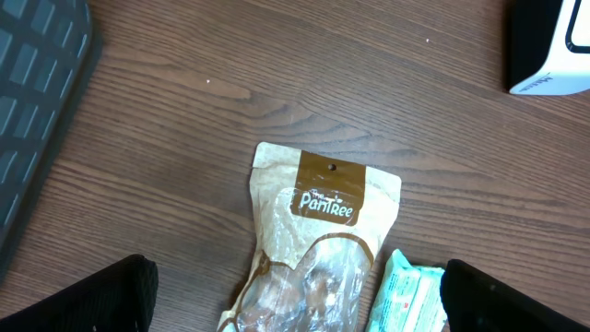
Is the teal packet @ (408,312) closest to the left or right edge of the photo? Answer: Right.
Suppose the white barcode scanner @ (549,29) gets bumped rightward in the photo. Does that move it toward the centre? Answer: No.
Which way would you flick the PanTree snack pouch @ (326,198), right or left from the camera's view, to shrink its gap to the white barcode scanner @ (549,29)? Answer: Right.
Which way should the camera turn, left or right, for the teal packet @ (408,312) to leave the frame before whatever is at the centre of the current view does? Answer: Left.
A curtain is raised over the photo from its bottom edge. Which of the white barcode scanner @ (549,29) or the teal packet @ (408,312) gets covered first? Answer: The teal packet.
